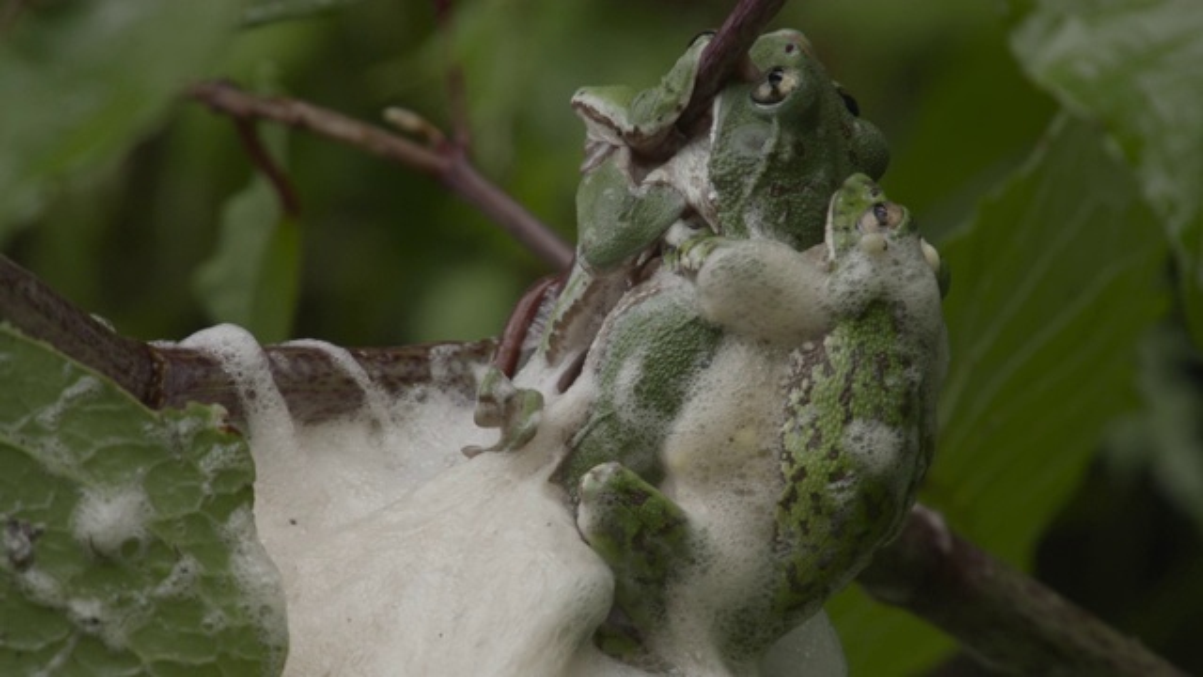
### Range to the brown branch @ (399, 155)? Answer in centimeters.
41.6

### What's the 3D distance the brown branch @ (399, 155) to the green leaf @ (1040, 339)? Answer in centimeters.
8.9

### Need depth of the green leaf @ (1040, 339) from the camera. Answer in centimeters.
42.4

